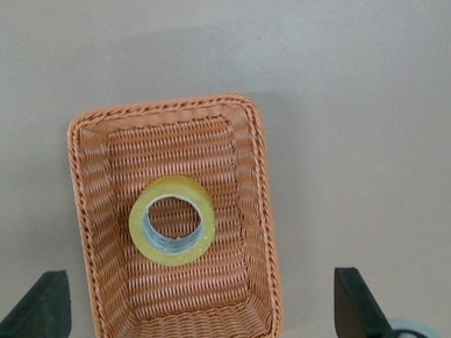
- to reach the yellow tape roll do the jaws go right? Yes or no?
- no
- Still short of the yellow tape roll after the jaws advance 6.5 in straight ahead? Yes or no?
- yes
